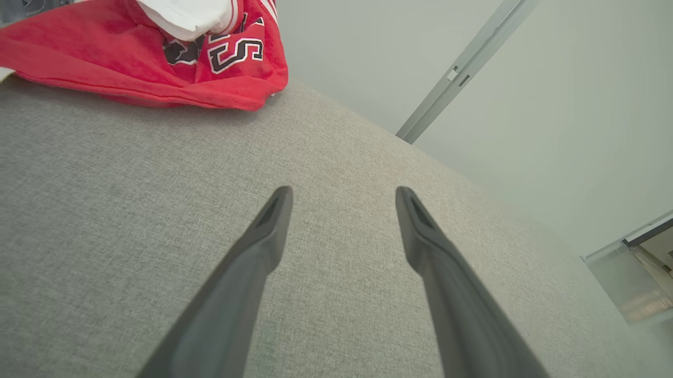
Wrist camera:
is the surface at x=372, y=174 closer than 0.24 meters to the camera No
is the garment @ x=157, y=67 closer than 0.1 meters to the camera No
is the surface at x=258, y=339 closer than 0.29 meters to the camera Yes
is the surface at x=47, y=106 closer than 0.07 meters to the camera No
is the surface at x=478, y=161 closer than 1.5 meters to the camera Yes
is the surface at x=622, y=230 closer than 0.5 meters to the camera No
